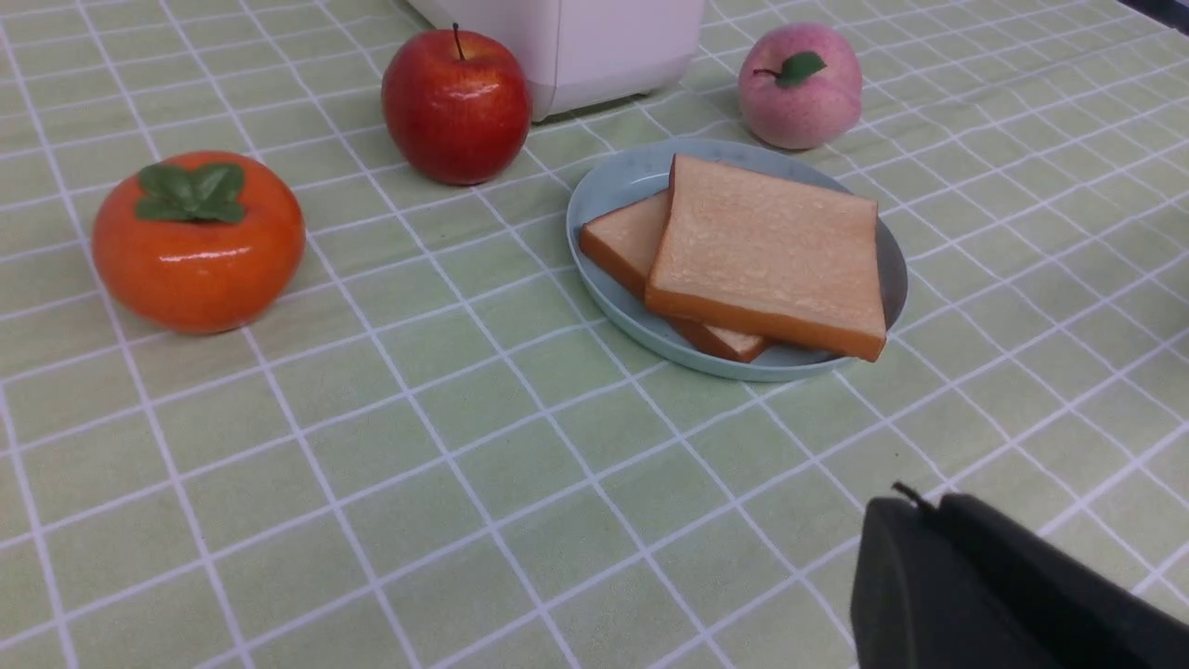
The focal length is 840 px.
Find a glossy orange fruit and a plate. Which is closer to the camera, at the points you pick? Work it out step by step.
Glossy orange fruit: pixel (200, 226), depth ≈ 34.0 cm
Plate: pixel (629, 177), depth ≈ 49.1 cm
Compare the depths: 34.0 < 49.1
Closer: glossy orange fruit
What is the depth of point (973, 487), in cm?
37.9
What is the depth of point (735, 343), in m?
0.39
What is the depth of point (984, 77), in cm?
68.6
